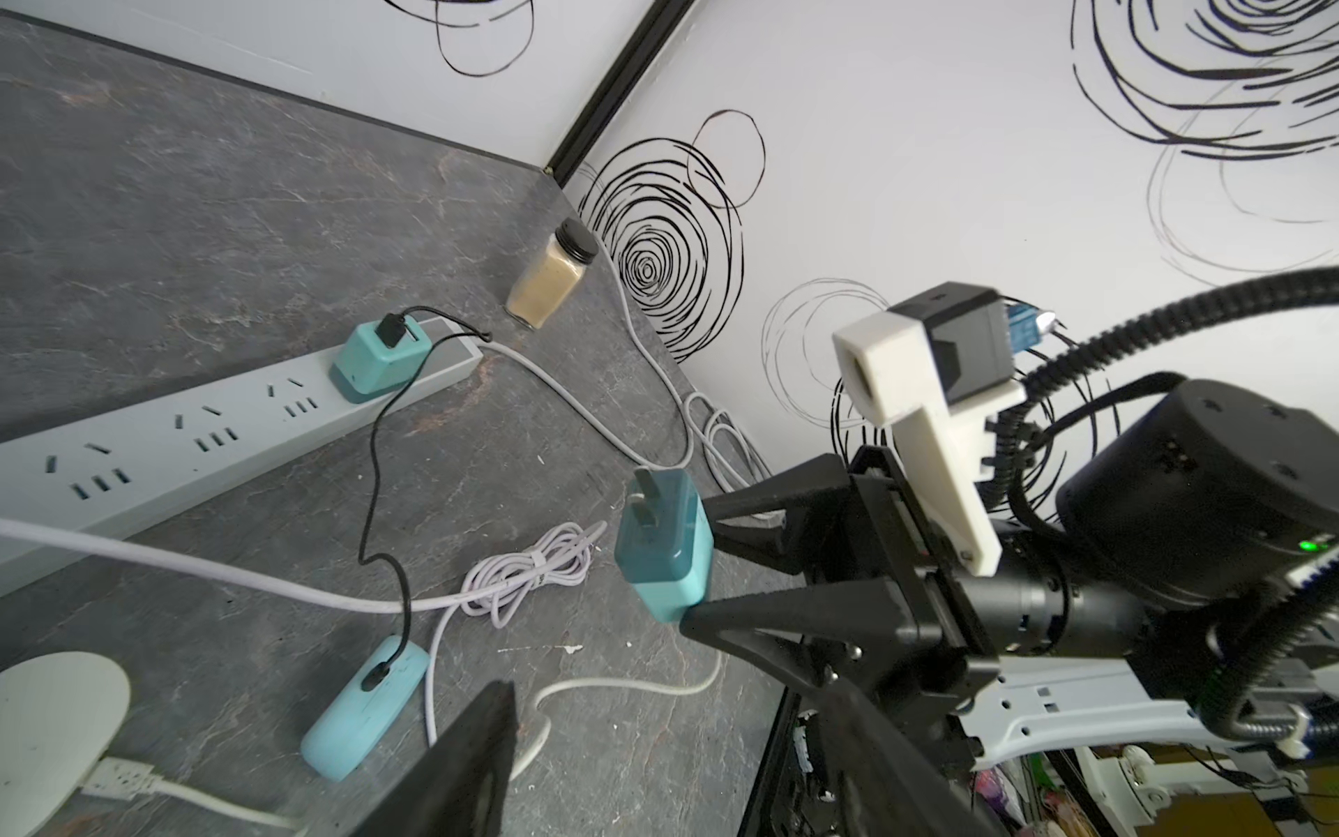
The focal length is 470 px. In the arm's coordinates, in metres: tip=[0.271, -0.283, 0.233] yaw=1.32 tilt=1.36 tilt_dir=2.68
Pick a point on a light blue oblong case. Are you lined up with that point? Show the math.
Light blue oblong case: at (363, 708)
Going straight down, the gripper lands at: (315, 826)
Offset right in the picture ≈ -0.008 m, after correcting for the viewing angle (in raw pixels, the point is right of the landing spot)
Offset up in the picture ≈ 0.035 m
Picture right, in the arm's axes = (cos(yaw), sin(yaw)) = (cos(1.32), sin(1.32)) = (0.248, 0.969)
Picture up, in the arm's axes = (-sin(yaw), cos(yaw)) = (-0.969, 0.248)
Move = offset right × picture right + offset up × picture up = -0.008 × (0.248, 0.969) + 0.035 × (-0.969, 0.248) = (-0.036, 0.001) m
Goal = tip + move = (0.271, -0.283) + (-0.036, 0.001) = (0.235, -0.282) m
Distance to move = √((-0.036)² + 0.001²) = 0.036 m
Lined up (within 0.02 m)? 0.036 ≥ 0.02, so no
